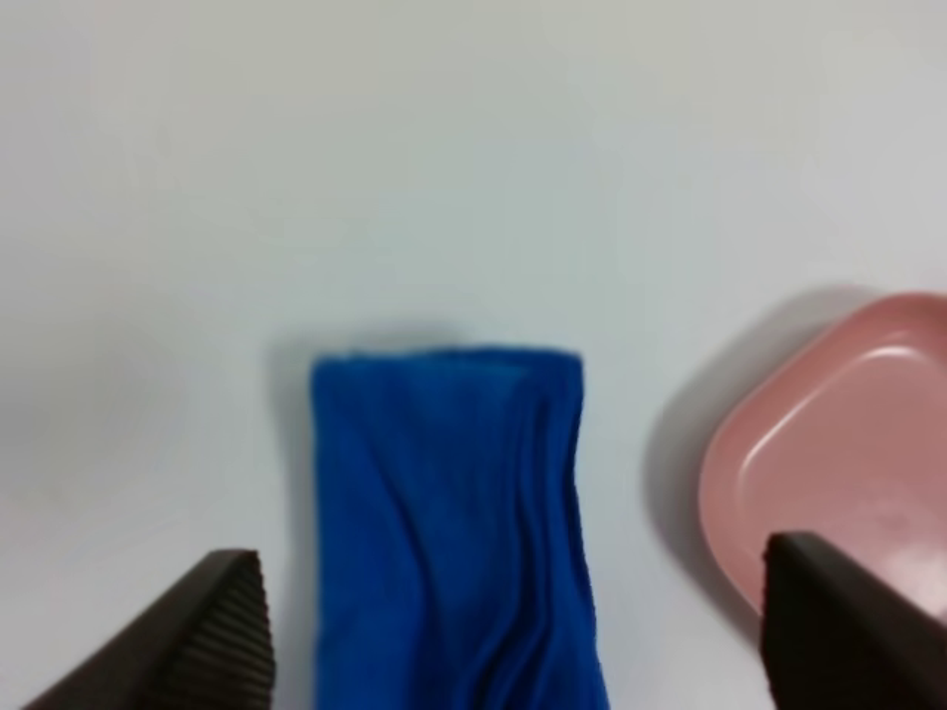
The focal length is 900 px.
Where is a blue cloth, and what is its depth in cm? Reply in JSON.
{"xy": [455, 595], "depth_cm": 31.0}
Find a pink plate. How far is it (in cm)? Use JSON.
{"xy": [833, 451], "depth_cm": 33.5}
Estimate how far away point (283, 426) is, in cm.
31.9
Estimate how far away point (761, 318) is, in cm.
34.0
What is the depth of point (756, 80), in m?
0.350
